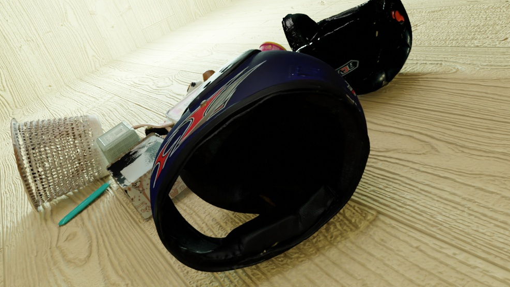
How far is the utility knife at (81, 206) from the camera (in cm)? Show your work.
Edge pixels: (59, 226), (110, 182)
Physical span parallel to the image plane ≈ 14.6 cm
Span in pixels = √((110 − 59)² + (226 − 182)²) = 67 px
Focal length ≈ 470 px
Depth = focal length × physical span / span in pixels = 470 × 14.6 / 67 = 102.4 cm
